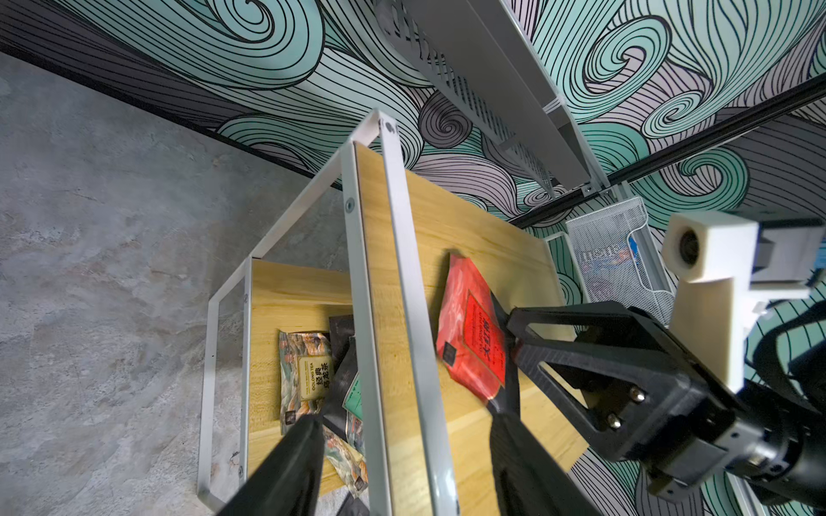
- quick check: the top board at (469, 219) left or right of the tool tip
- right
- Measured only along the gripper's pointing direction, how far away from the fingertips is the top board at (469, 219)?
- 0.155 metres
